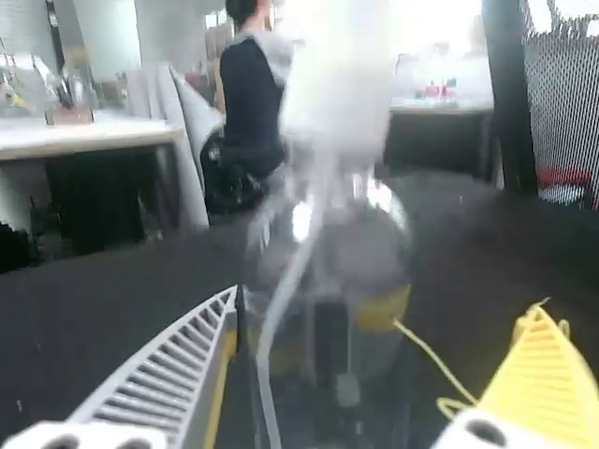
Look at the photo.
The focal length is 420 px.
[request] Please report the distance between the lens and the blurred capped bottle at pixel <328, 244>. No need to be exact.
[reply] About 10 centimeters
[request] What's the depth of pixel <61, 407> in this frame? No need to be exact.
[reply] About 18 centimeters
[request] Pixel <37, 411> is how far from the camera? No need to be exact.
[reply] About 17 centimeters
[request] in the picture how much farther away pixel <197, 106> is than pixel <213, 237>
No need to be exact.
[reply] About 113 centimeters
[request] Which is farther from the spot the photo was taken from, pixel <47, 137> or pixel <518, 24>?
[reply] Pixel <47, 137>
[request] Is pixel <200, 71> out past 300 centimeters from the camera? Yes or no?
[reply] No
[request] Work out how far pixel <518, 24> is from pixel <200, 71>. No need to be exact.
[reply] About 233 centimeters
